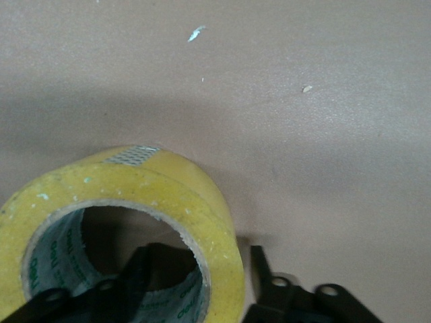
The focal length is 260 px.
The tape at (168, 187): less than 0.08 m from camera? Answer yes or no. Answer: No.
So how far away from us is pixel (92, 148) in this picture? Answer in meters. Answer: 0.138
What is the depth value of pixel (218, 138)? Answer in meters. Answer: 0.139
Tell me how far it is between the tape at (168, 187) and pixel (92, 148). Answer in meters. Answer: 0.064
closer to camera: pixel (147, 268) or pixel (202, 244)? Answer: pixel (202, 244)
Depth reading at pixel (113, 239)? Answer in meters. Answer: 0.150
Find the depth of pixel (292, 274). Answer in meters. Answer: 0.159
